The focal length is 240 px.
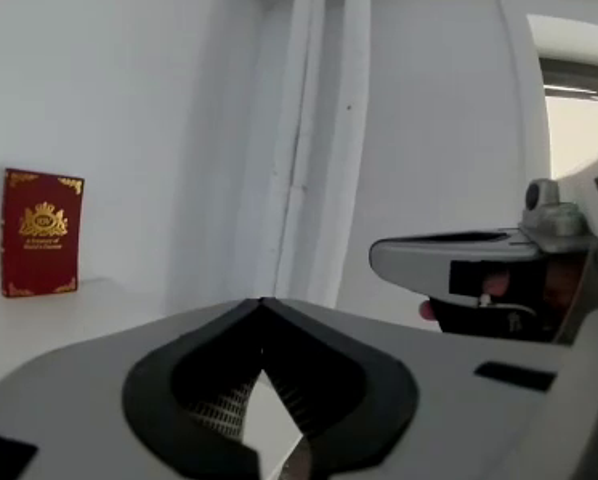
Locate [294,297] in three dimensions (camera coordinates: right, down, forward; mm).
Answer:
(-12, 171, 740)

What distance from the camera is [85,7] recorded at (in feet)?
0.831

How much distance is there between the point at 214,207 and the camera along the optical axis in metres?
0.887

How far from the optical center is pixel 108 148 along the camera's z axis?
46.1 centimetres

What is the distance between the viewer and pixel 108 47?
35.4 centimetres

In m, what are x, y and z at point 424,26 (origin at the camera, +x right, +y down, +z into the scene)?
(0.511, -0.737, 0.646)

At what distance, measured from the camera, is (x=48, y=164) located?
343 mm

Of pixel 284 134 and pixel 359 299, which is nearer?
pixel 284 134

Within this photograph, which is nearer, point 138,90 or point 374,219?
point 138,90

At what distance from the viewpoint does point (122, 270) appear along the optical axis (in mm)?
598

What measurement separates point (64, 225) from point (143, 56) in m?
0.502

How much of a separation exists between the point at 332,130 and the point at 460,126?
0.443 metres

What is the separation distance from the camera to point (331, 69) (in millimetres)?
624

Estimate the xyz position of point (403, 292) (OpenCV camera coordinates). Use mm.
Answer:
(349, 185, 831)

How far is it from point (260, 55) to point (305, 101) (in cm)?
52.7

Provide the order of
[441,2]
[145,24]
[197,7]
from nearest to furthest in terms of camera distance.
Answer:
1. [145,24]
2. [197,7]
3. [441,2]

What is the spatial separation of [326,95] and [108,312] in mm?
799

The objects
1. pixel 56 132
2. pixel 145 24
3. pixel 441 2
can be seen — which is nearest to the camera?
pixel 56 132

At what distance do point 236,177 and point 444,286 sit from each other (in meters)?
0.941

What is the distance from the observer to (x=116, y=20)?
1.097 feet

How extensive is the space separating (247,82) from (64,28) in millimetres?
740

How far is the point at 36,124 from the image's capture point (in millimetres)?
285

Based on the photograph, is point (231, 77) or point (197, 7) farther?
point (231, 77)
